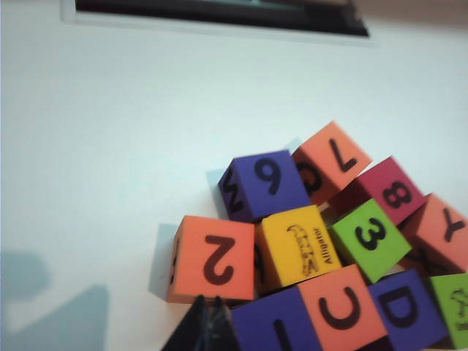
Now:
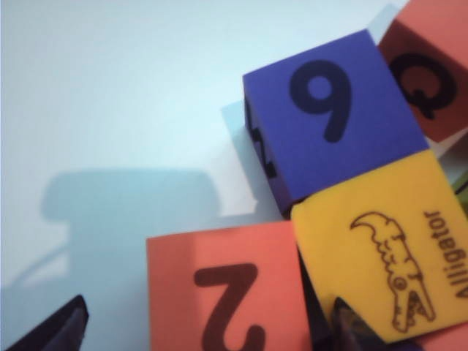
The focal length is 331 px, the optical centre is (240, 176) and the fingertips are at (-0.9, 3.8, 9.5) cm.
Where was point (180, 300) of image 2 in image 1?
[197, 247]
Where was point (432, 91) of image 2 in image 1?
[312, 182]
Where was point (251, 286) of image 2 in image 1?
[231, 248]
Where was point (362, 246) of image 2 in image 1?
[290, 238]
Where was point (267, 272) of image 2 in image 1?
[239, 244]
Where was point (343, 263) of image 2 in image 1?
[281, 245]
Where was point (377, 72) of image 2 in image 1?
[291, 168]
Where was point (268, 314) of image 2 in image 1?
[236, 262]
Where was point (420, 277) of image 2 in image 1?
[312, 253]
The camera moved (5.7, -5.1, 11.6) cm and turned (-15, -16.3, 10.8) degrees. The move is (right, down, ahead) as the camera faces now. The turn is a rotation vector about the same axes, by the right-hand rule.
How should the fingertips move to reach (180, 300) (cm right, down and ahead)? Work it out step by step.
In image 1: (197, 247)
Lens distortion: small
With the camera's turn undone = (197, 247) rotated by (15, 16.3, -10.8) degrees = (297, 157)
Shift in y = 157 − 300 = -143 px
Pixels from centre = 157 − 176 = -19 px
Depth = (focal length × move down − pixels from centre × move ahead) / shift = (331 × (-5.1) − (-19) × 11.6) / (-143) = (-1688.1 − (-220.4)) / (-143) = -1467.7 / (-143) = 10.3 cm
Right of the camera = (x − centre x) × depth / focal length = (180 − 240) × 10.3 / 331 = -1.9 cm
Down from the camera = (y − centre y) × depth / focal length = (300 − 176) × 10.3 / 331 = 3.9 cm
Offset = (right, down, depth) − fingertips = (-1.9, 3.9, 10.3) − (-0.9, 3.8, 9.5) = (-1.0, 0.1, 0.8) cm
If I closed now, would that point be between the fingertips? maybe
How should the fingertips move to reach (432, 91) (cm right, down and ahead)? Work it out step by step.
In image 1: (312, 182)
Lens distortion: small
With the camera's turn undone = (312, 182) rotated by (15, 16.3, -10.8) degrees = (416, 63)
Shift in y = 63 − 91 = -28 px
Pixels from centre = 63 − 176 = -113 px
Depth = (focal length × move down − pixels from centre × move ahead) / shift = (331 × (-5.1) − (-113) × 11.6) / (-28) = (-1688.1 − (-1310.8)) / (-28) = -377.3 / (-28) = 13.5 cm
Right of the camera = (x − centre x) × depth / focal length = (432 − 240) × 13.5 / 331 = 7.8 cm
Down from the camera = (y − centre y) × depth / focal length = (91 − 176) × 13.5 / 331 = -3.5 cm
Offset = (right, down, depth) − fingertips = (7.8, -3.5, 13.5) − (-0.9, 3.8, 9.5) = (8.7, -7.3, 4.0) cm
If I closed now, would that point be between the fingertips? no
